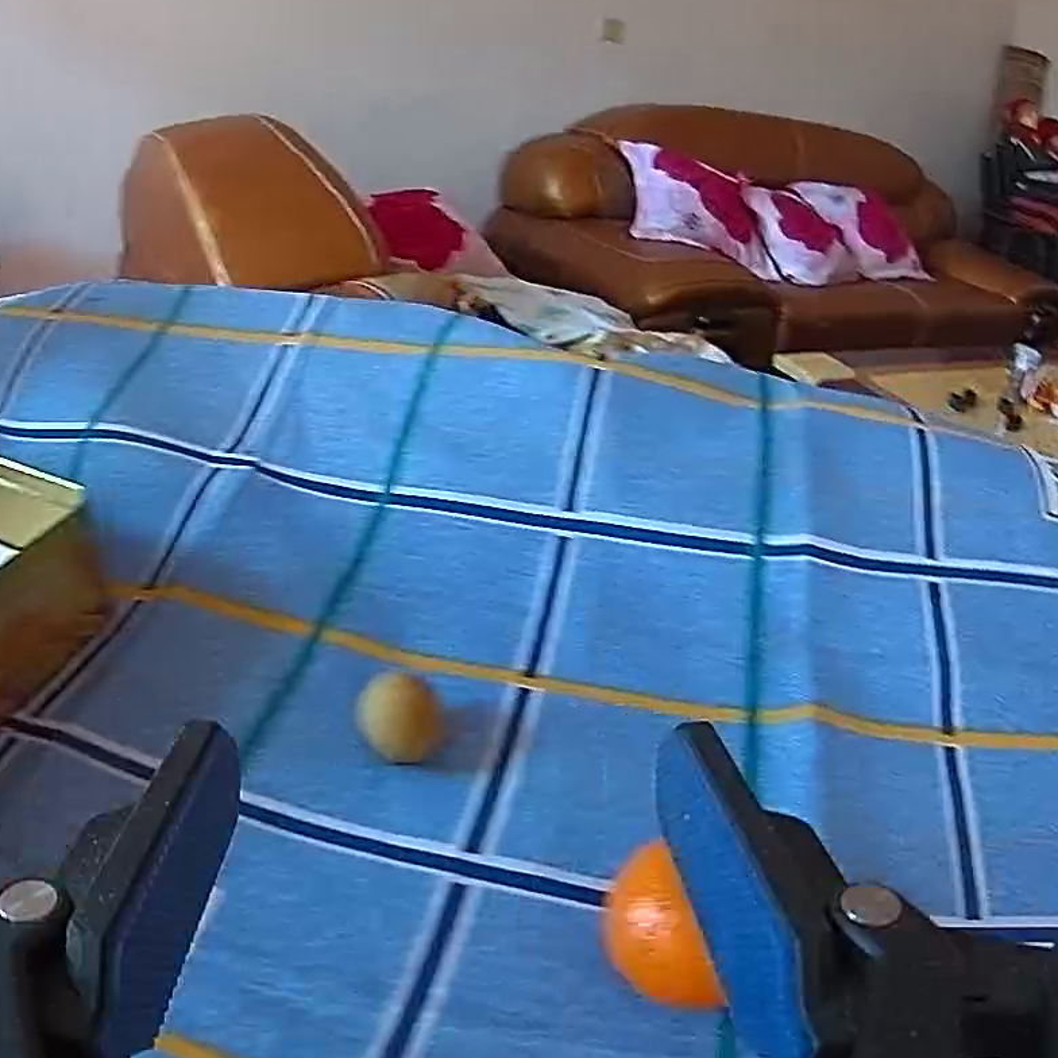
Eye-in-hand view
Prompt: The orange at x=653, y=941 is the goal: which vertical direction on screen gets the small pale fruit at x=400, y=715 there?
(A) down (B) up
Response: (A) down

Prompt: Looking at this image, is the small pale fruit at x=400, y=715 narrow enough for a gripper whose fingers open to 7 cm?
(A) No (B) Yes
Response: (B) Yes

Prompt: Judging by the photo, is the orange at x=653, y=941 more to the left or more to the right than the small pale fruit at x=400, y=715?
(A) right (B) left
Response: (A) right

